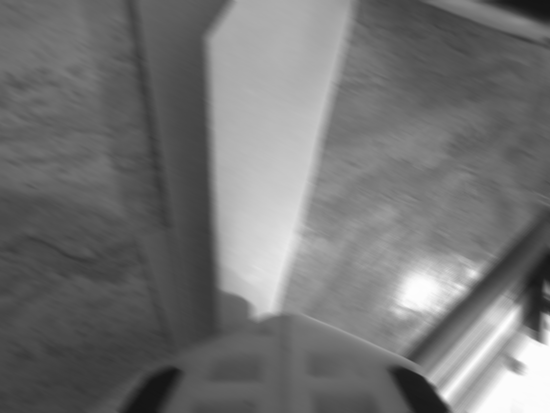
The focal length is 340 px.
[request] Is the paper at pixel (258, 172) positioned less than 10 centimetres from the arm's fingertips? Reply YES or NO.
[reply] YES
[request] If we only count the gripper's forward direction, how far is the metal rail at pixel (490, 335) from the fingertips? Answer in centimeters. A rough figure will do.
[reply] 10 centimetres
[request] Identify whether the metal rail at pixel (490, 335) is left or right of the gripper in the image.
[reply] right
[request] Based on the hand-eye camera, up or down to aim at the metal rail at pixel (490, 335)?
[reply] down
